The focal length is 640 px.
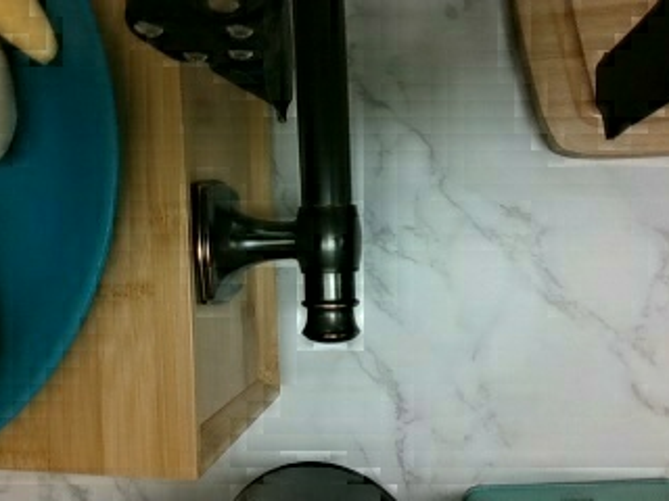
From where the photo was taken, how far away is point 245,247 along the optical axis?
25.8 centimetres

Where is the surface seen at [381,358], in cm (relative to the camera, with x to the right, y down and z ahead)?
(2.5, 5.8, 34.8)

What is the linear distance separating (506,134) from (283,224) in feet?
0.448

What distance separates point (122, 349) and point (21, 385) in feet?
0.112

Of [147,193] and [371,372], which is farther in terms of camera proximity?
[371,372]

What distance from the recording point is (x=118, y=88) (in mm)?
222

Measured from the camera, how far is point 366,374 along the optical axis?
34.9 cm

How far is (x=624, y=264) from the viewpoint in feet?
1.069

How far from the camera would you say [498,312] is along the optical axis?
0.337 metres

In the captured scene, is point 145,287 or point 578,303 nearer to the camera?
point 145,287

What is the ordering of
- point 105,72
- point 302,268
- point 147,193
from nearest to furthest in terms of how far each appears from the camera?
1. point 105,72
2. point 147,193
3. point 302,268

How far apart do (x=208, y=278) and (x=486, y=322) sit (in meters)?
0.159

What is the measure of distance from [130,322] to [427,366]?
171 mm

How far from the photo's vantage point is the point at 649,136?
307 millimetres

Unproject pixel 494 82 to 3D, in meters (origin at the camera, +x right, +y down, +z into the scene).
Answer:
(0.081, -0.085, 0.330)

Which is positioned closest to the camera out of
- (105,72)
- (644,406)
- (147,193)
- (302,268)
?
(105,72)

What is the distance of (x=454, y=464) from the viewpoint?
0.345 m

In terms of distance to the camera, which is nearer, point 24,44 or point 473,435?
point 24,44

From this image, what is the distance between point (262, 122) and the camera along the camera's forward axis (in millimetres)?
337

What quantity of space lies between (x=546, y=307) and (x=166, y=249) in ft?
0.660

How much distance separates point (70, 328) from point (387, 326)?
179mm

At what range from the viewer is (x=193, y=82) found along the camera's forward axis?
0.245 meters

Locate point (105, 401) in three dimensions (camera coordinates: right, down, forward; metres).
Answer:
(-0.084, 0.055, 0.234)
